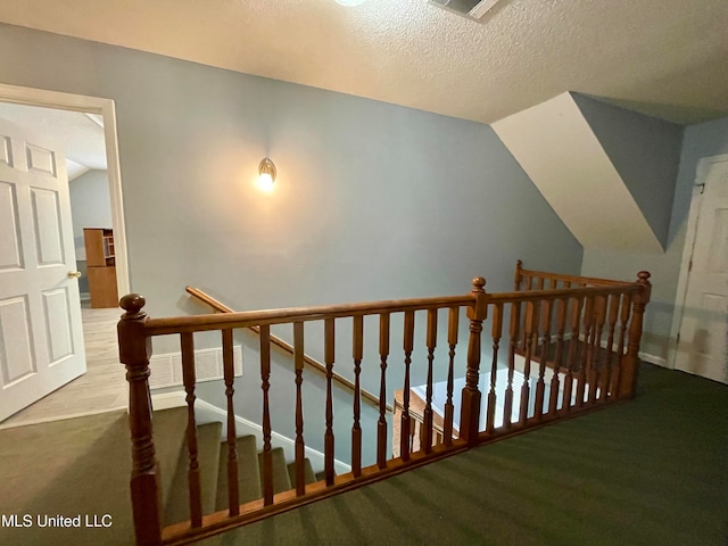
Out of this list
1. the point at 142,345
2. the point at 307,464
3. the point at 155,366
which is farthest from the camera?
the point at 307,464

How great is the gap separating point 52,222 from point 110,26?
1420 millimetres

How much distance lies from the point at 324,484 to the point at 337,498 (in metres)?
0.08

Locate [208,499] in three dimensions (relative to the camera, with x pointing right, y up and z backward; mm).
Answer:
(-756, -1105, -1512)

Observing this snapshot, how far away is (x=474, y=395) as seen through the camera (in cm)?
167

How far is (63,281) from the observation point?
7.54 ft

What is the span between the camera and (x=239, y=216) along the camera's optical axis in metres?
2.18

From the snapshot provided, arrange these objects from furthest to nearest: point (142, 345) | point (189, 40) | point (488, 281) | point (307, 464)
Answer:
1. point (488, 281)
2. point (307, 464)
3. point (189, 40)
4. point (142, 345)

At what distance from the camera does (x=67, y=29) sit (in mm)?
1656

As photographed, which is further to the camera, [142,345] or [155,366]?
[155,366]

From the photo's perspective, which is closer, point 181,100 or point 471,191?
point 181,100

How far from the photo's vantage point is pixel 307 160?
2.31 m

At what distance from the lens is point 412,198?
270 cm

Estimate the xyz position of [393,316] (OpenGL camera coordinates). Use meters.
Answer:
(0.26, -0.40, -2.83)

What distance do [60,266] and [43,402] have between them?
0.94m

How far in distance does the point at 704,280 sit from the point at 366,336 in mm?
2985

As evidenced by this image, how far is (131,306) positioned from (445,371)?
2848mm

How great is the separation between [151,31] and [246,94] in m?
0.56

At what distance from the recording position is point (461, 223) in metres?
2.95

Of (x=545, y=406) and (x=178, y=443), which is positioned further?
(x=545, y=406)

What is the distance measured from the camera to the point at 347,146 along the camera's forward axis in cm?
242

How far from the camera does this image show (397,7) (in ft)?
4.74

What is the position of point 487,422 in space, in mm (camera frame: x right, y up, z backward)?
(713, -864, -1793)
